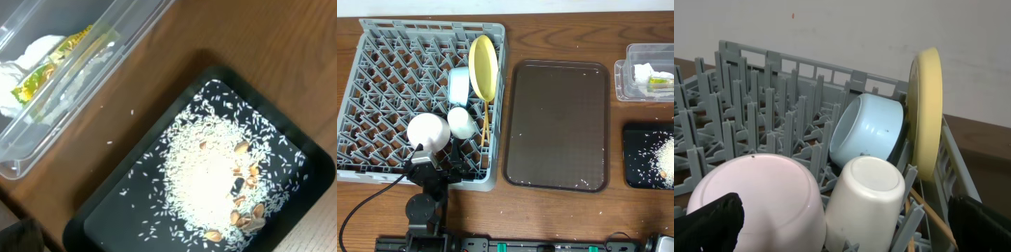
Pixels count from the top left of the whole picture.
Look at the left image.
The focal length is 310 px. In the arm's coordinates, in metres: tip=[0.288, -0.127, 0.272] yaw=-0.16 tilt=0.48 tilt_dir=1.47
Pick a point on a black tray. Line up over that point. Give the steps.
Black tray: at (116, 239)
Spot straight below the gripper: (198, 172)
Error right in the image ≈ -0.099 m
Error up in the image ≈ -0.082 m
Image right, in the arm's axes = (cos(yaw), sin(yaw)) = (cos(-0.16), sin(-0.16)) = (0.987, -0.159)
Image up, in the arm's axes = (-sin(yaw), cos(yaw)) = (0.159, 0.987)
Move = error right × image right + error up × image up = -0.099 × (0.987, -0.159) + (-0.082) × (0.159, 0.987) = (-0.111, -0.065) m
Goal = tip + move = (0.288, -0.127) + (-0.111, -0.065) = (0.177, -0.192) m
Length of the move = √((-0.111)² + (-0.065)²) = 0.129 m
Lined up before moving (within 0.02 m)? 0.129 ≥ 0.02, so no
